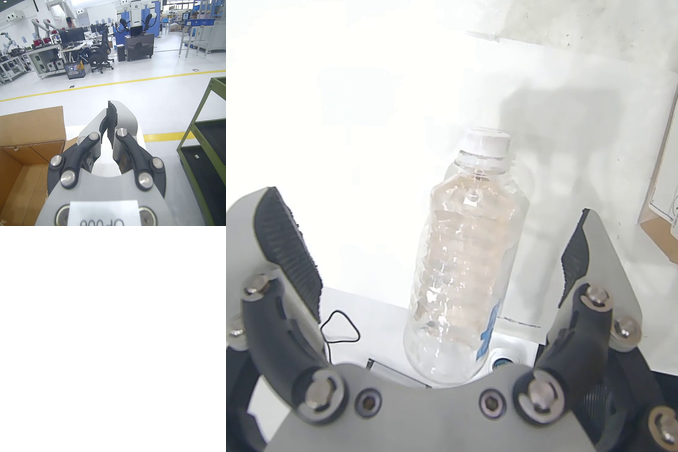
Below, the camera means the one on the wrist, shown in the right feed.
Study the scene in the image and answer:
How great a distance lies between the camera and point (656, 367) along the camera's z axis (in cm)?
25.3

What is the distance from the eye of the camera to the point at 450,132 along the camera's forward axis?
0.660 feet

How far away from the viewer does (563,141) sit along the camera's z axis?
0.190m

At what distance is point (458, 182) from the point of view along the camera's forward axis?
17.1 centimetres

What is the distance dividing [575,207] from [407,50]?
0.518 ft

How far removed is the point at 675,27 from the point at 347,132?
0.723 ft

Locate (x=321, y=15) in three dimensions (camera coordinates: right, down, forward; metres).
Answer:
(-0.090, -0.146, 0.180)

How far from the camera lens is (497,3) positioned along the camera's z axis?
0.162 metres

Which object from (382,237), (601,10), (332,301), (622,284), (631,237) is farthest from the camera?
(332,301)

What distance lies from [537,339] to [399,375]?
113.2 cm

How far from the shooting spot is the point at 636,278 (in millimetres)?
223

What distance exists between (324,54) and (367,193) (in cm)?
10.9

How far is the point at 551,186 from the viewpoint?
205 millimetres

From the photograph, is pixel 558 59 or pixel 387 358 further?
pixel 387 358

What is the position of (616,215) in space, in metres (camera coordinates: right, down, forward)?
(0.113, -0.007, 0.205)

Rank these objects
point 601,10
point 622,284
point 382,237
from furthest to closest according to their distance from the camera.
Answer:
point 382,237
point 601,10
point 622,284

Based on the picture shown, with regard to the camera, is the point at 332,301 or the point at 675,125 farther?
the point at 332,301

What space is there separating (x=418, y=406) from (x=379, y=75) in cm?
19.8

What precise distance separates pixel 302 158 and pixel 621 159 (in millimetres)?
239

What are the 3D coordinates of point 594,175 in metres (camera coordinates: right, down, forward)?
(0.095, -0.034, 0.196)

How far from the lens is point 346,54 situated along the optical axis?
0.623 feet

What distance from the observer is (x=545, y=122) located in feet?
0.614

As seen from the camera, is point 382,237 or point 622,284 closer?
point 622,284
